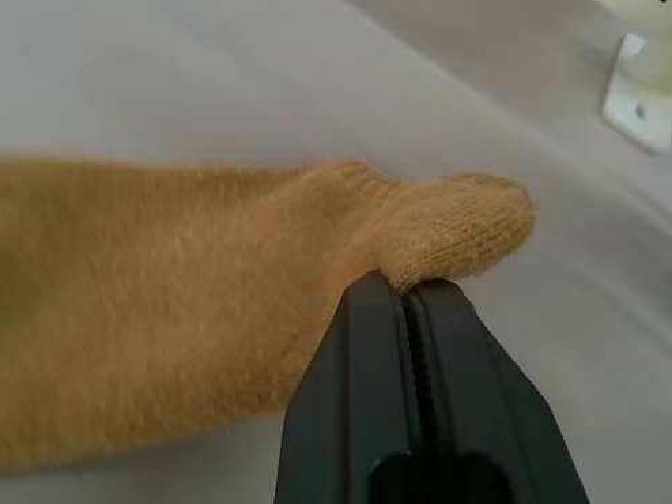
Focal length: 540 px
From where the picture was taken, pixel 140,379 is about 0.105 metres away.
The sock seen at 153,281 sits 0.124 metres from the camera.
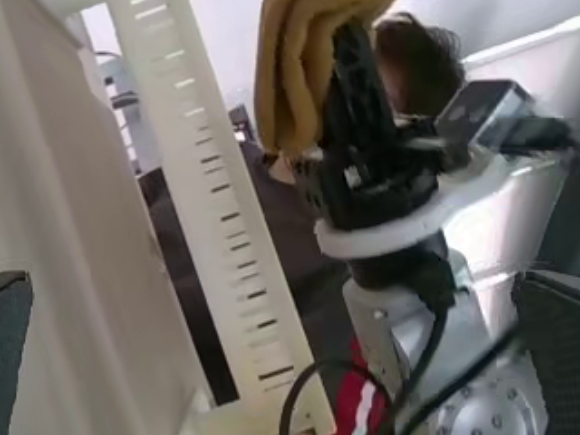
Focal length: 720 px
From where the picture was taken, pixel 191,173 is about 0.406 metres away.
Pixel 17,185 sits 0.297 metres from the camera.
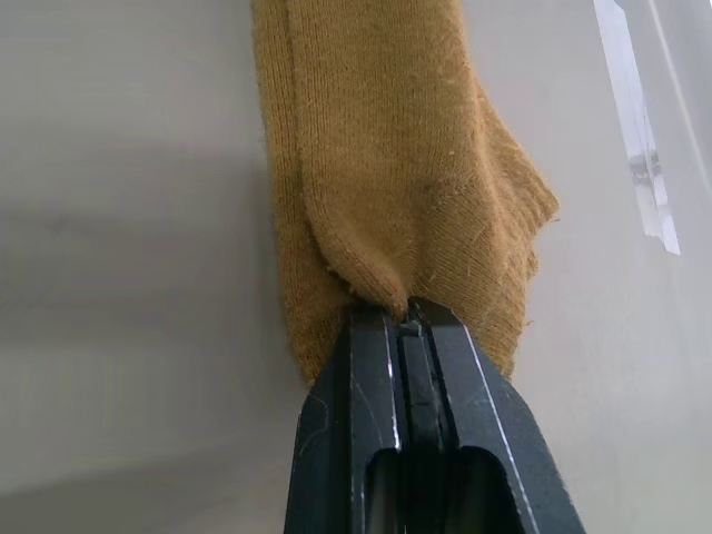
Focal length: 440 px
From where the picture was taken, the sock seen at 378,144 is about 0.106 metres away.
Pixel 467,297 sits 0.101 metres from the camera.
